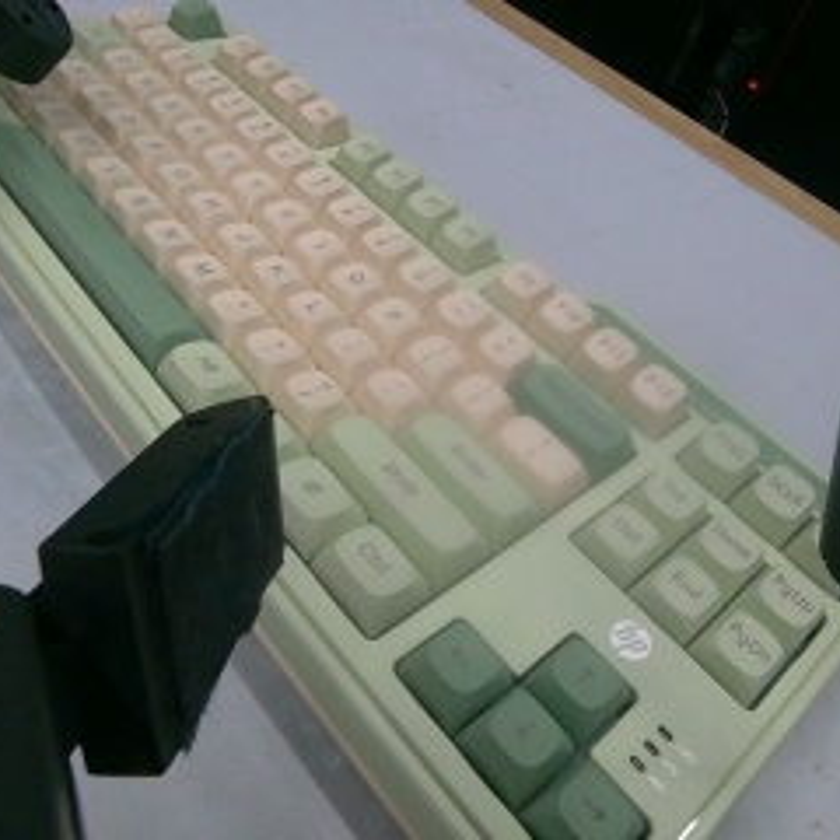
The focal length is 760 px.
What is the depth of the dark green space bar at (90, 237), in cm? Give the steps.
True span ≈ 1.7 cm
Opposite edges: (63, 259), (109, 222)
Apparent span = √((109 − 63)² + (259 − 222)²) = 59 px
Depth = focal length × true span / apparent span = 760 × 1.7 / 59 = 21.9 cm
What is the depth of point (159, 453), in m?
0.082
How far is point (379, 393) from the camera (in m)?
0.202
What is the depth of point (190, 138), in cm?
26.6
